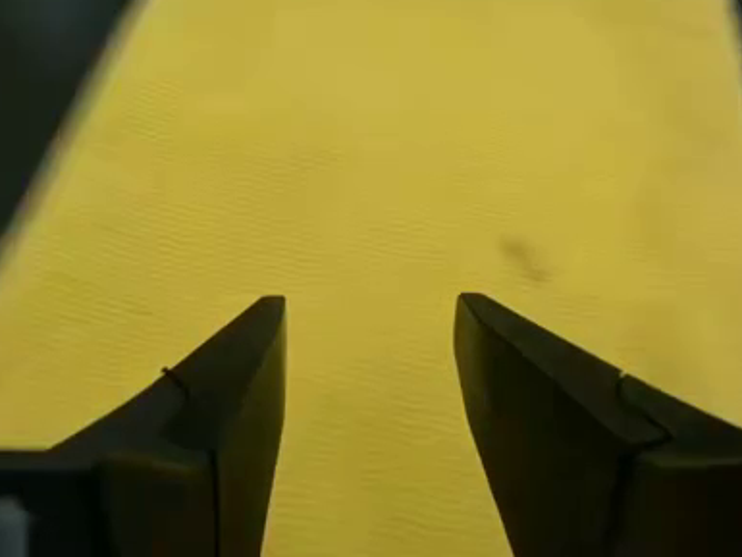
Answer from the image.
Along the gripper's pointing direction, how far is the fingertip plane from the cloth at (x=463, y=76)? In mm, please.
About 115 millimeters.
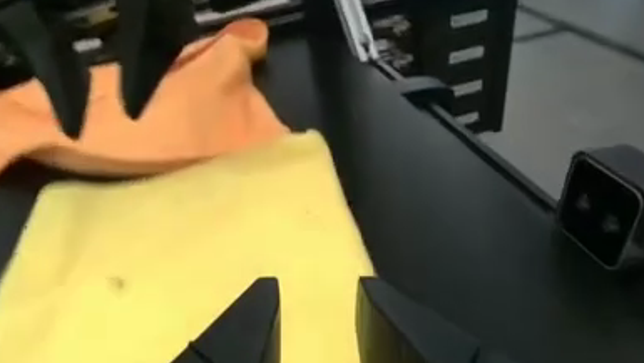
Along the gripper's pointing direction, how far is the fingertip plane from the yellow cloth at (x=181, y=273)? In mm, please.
About 179 millimeters.
